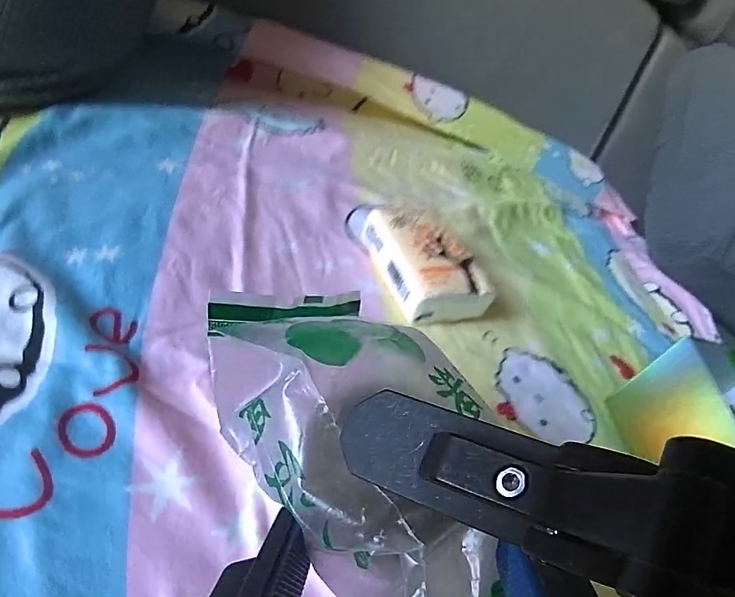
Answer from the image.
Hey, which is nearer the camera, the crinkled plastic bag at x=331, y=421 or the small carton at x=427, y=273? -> crinkled plastic bag
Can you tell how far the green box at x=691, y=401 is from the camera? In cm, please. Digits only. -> 23.4
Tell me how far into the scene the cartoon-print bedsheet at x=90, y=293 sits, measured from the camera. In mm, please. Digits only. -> 209
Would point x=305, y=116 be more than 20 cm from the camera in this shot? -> Yes.
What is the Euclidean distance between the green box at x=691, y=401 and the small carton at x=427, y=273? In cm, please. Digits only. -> 17.1
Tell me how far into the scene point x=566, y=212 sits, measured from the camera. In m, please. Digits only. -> 0.533
